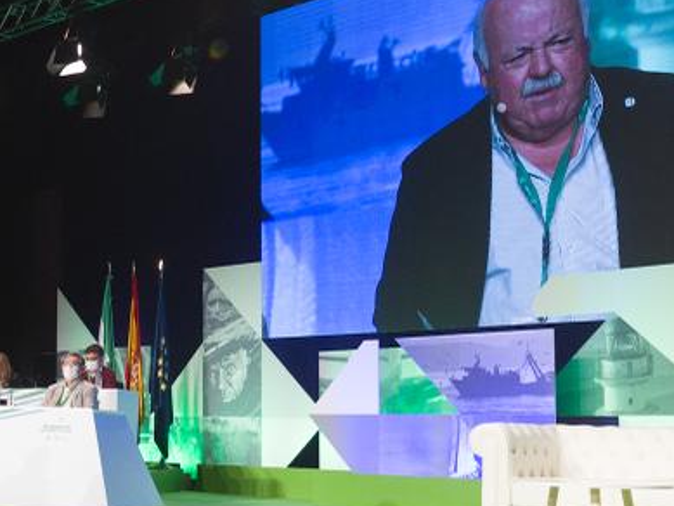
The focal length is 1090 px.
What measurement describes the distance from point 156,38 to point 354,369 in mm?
3817

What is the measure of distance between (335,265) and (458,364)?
136cm

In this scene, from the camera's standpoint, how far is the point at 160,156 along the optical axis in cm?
1050

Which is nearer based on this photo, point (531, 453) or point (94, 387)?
point (531, 453)

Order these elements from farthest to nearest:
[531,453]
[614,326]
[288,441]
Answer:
[288,441]
[614,326]
[531,453]

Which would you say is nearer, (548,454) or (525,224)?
(548,454)

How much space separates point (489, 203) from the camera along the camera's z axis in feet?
27.3

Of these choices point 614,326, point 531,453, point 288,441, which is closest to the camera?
point 531,453

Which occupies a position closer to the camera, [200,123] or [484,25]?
[484,25]

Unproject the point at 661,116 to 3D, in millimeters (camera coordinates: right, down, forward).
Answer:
(2066, -863, 7803)

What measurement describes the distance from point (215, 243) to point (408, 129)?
2.18m

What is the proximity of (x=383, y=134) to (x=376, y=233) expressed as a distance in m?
0.77

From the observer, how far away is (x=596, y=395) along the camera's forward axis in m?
7.73

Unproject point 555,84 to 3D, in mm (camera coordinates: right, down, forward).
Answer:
(1469, -1152, 8170)

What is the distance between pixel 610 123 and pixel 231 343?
363 centimetres

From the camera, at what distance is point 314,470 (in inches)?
352

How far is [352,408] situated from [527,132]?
2455 mm

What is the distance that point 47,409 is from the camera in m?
7.13

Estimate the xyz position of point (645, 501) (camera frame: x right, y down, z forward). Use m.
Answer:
(1.50, 1.24, 5.67)

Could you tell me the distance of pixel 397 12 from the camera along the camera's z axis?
8.95 metres

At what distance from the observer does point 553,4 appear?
27.0 ft

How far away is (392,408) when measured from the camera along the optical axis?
859 centimetres

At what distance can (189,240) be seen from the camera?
10.1 meters
